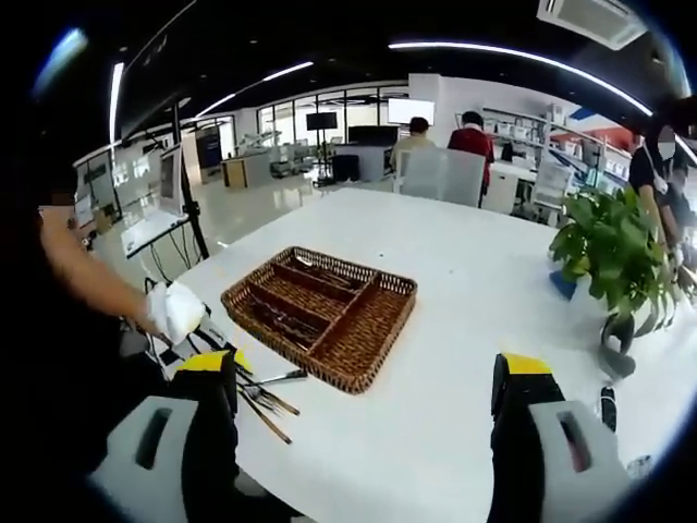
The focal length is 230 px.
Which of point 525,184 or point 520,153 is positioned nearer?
point 525,184

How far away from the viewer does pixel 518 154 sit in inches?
140.00

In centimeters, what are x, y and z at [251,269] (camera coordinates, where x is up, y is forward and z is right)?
(-4.7, 59.7, -31.1)

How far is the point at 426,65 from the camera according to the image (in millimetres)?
3751

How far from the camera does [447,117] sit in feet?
13.788

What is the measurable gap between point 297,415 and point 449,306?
1.251ft

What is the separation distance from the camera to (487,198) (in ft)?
8.106

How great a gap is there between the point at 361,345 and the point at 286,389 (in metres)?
0.150

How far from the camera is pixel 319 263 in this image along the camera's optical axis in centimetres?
57.5

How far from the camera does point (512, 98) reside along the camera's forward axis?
10.973 ft

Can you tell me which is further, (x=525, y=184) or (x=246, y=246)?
(x=525, y=184)

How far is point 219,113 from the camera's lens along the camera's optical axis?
4.967 metres

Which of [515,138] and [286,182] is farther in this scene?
[286,182]

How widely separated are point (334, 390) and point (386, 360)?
10.4 centimetres

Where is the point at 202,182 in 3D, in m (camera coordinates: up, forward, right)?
(2.089, 5.381, -4.703)

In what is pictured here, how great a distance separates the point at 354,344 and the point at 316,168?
5.860 metres

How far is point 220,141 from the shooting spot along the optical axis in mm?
5222

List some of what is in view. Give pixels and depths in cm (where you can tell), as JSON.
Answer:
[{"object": "basket", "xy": [398, 286], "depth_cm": 48.8}, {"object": "potted plant", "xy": [610, 256]}]
